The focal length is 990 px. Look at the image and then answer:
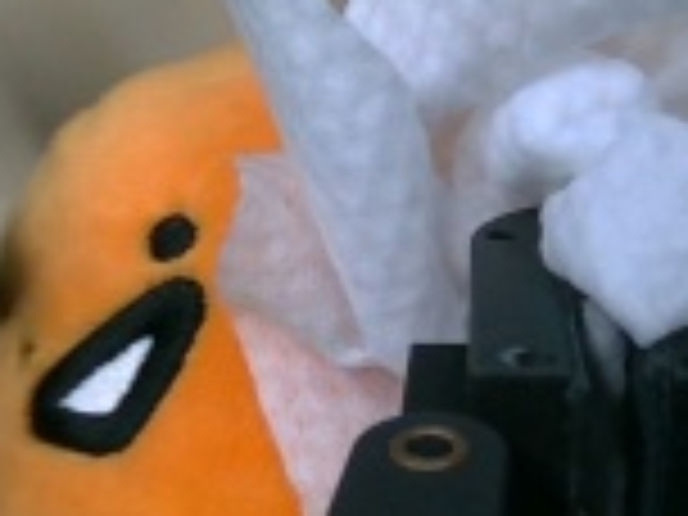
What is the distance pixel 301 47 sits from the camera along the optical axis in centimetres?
10.7

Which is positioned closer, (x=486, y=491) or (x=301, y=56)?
(x=486, y=491)

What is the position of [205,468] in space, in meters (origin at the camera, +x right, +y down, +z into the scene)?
(-0.013, 0.021, 0.103)

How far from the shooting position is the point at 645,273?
0.271ft

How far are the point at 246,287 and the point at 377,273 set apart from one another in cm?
1.9

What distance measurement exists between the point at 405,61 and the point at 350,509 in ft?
0.213

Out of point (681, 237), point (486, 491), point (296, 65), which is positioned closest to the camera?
point (486, 491)

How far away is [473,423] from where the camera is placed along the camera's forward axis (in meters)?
0.070

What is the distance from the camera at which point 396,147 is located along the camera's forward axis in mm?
103

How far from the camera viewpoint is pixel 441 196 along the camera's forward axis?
0.114 meters

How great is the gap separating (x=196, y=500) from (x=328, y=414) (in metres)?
0.015

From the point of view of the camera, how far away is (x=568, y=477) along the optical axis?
0.074m

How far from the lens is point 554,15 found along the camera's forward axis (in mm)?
105

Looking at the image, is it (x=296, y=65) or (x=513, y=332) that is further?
(x=296, y=65)

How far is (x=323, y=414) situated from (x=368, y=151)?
28 millimetres

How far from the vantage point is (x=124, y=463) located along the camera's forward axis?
4.25 inches

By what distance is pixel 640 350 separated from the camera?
3.12 inches

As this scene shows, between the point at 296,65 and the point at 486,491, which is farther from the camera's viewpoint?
the point at 296,65

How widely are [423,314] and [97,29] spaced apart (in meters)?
0.229

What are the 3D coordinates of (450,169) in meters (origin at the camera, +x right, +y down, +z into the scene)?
(0.013, -0.011, 0.118)

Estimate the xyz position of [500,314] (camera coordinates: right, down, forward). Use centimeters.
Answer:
(1.3, 0.5, 8.2)

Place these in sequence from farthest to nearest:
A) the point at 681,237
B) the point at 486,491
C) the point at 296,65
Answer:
1. the point at 296,65
2. the point at 681,237
3. the point at 486,491

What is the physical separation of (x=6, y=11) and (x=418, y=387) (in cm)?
27.6
